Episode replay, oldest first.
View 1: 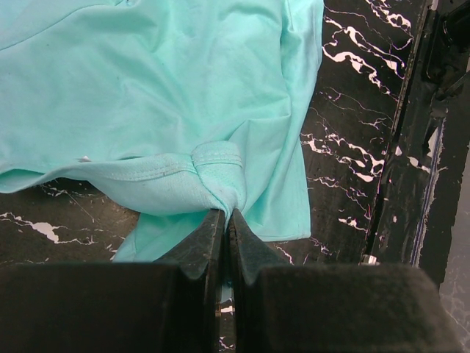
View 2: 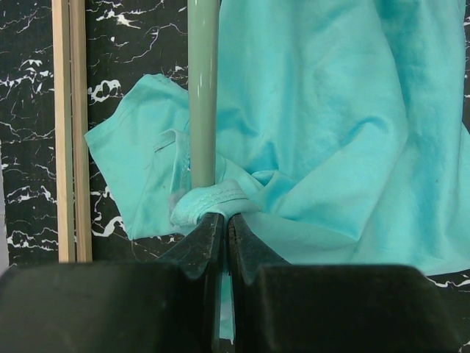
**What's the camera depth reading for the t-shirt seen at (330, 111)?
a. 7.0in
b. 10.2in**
b. 10.2in

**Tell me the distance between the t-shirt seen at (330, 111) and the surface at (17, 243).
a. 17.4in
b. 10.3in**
a. 17.4in

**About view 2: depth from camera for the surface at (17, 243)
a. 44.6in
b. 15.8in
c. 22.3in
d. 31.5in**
b. 15.8in

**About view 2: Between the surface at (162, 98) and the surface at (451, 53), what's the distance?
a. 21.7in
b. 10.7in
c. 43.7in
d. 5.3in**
b. 10.7in

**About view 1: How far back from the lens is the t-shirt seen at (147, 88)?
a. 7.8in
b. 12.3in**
b. 12.3in

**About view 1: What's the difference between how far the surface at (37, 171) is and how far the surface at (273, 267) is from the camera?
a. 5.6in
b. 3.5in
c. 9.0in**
c. 9.0in

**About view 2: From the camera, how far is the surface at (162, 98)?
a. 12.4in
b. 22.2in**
a. 12.4in

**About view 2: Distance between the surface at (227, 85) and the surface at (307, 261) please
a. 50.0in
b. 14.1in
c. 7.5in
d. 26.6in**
c. 7.5in

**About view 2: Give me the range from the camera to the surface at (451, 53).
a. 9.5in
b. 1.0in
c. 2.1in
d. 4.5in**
a. 9.5in

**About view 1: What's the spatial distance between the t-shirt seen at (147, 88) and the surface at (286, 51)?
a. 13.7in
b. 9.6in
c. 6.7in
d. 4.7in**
c. 6.7in

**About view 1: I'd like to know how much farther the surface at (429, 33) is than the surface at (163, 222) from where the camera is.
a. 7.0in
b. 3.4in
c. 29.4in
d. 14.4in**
a. 7.0in

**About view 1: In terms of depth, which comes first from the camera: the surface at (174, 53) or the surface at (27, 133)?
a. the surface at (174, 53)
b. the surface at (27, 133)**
b. the surface at (27, 133)

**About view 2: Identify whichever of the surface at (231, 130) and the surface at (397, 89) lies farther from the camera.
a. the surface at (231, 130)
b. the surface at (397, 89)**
a. the surface at (231, 130)

